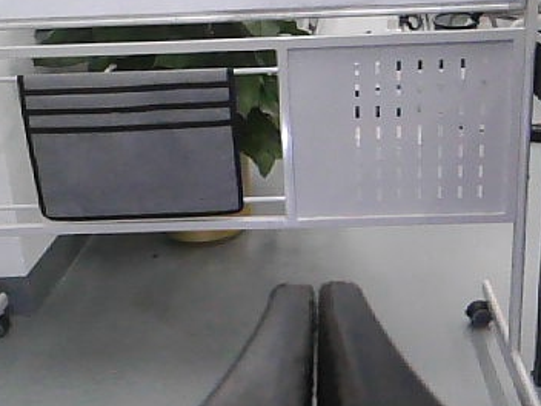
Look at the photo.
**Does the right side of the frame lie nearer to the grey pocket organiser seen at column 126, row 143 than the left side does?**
No

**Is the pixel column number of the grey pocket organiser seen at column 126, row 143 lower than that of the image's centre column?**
Yes

